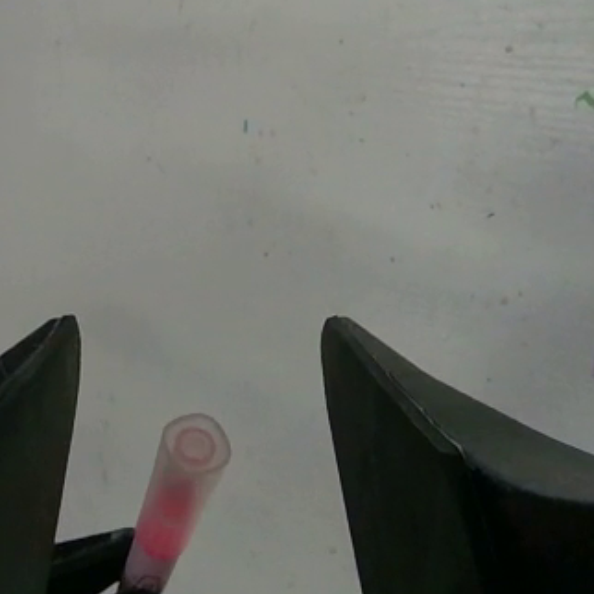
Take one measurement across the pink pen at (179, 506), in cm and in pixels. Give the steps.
True size ≈ 1.1 cm
Edge pixels: (146, 497), (199, 512)
Apparent size = √((199 - 146)² + (512 - 497)²) = 55 px
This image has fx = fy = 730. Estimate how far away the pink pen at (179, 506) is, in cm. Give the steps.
Depth = focal length · true size / apparent size = 730 · 1.1 / 55 = 14.6 cm
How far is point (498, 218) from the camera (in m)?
0.266
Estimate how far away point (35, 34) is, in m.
0.502
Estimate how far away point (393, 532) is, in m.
0.093
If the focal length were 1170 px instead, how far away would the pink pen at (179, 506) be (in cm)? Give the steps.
Depth = focal length · true size / apparent size = 1170 · 1.1 / 55 = 23.4 cm
